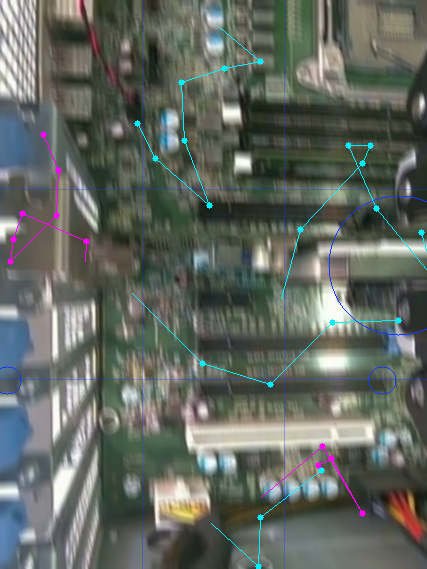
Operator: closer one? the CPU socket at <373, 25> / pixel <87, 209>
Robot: Pixel <87, 209>, it seems.
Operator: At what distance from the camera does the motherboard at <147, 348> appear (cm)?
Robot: That's 22.1 cm.
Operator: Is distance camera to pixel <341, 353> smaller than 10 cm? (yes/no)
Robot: No
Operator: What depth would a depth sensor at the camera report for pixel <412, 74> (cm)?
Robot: Around 23.8 cm.
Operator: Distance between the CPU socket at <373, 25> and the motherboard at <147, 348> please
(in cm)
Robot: About 19.1 cm, straight-line.
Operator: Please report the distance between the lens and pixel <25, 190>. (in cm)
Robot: Looks like 11.0 cm.
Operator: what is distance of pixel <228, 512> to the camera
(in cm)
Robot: Around 21.5 cm.
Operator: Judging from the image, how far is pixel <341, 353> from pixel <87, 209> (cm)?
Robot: I'd say 13.6 cm.
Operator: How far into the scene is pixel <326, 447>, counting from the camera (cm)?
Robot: About 23.0 cm.
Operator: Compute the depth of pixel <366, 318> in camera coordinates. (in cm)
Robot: Somewhere near 23.5 cm.
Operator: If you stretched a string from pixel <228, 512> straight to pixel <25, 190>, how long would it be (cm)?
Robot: I get 17.0 cm.
